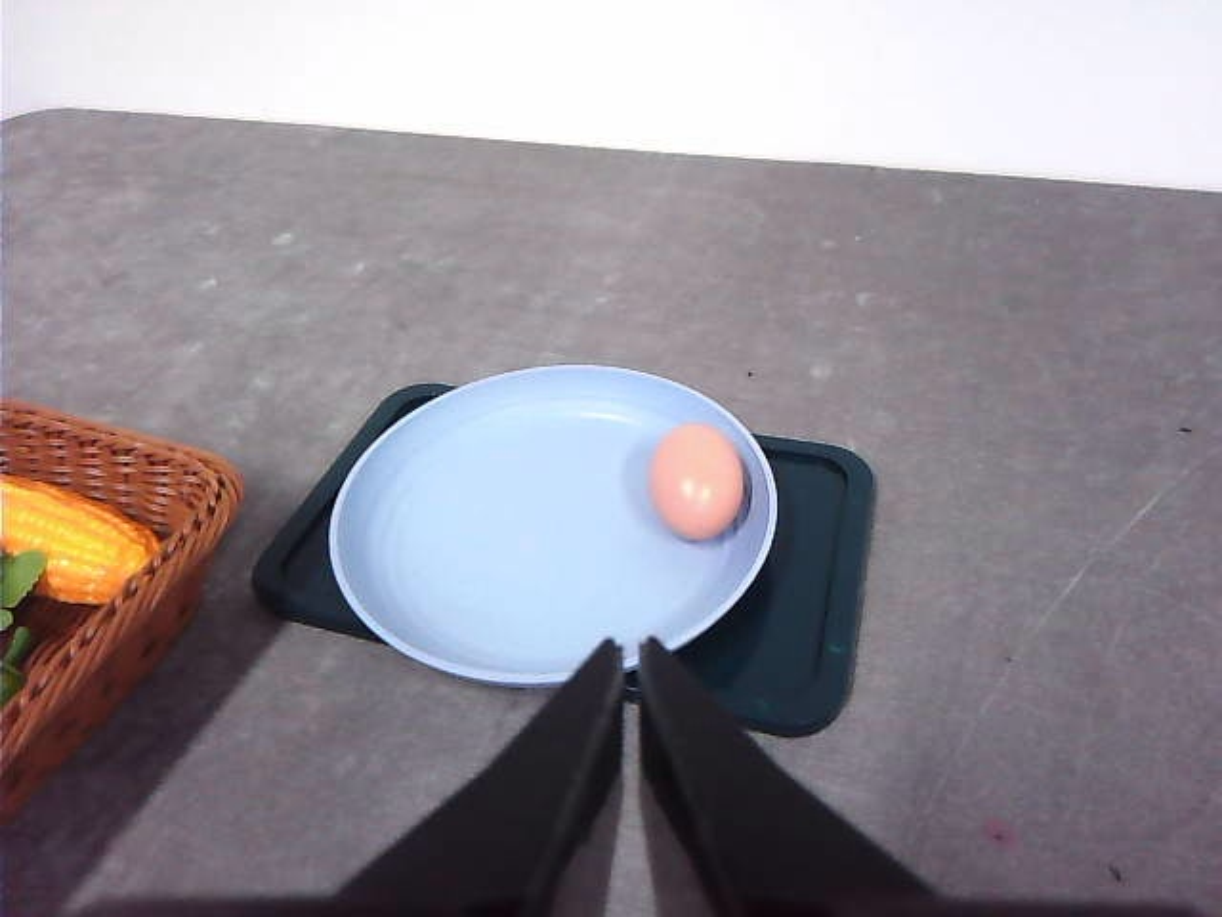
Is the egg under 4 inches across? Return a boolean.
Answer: true
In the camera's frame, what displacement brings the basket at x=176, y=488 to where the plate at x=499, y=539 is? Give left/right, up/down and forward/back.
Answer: right 5.3 inches; down 1.0 inches; forward 1.1 inches
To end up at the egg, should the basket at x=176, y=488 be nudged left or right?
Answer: right
